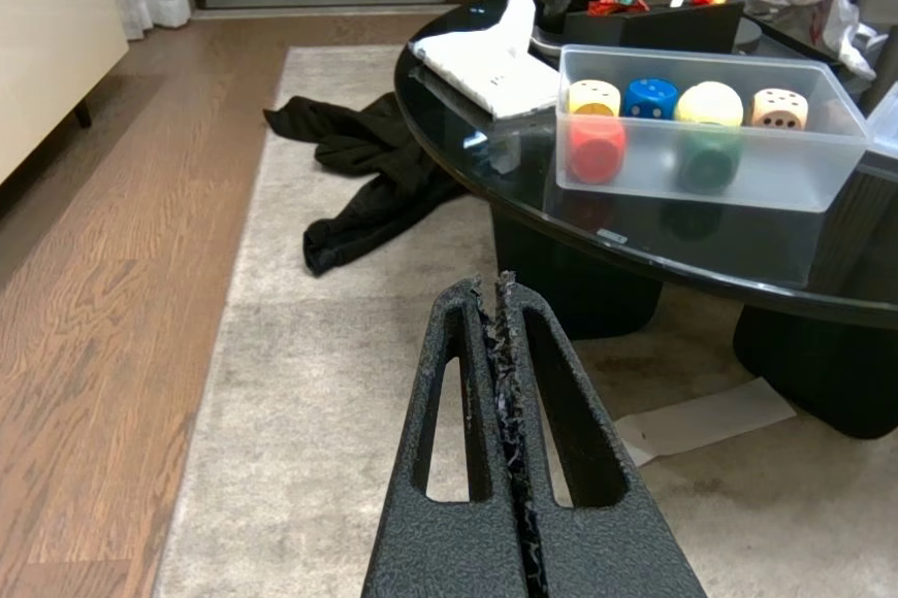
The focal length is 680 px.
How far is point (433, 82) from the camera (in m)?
0.800
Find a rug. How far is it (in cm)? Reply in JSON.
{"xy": [869, 576], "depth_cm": 77.3}
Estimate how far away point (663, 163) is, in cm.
58.5
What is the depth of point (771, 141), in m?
0.552
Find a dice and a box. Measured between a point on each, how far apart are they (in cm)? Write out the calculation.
Dice: at (777, 104), depth ≈ 64.3 cm
Box: at (787, 166), depth ≈ 56.6 cm
Difference in the image plane ≈ 8.3 cm
Depth difference = 64.3 − 56.6 = 7.7 cm
Straight-line distance = √(difference in the image plane² + depth difference²) = √(8.3² + 7.7²) = 11.3 cm
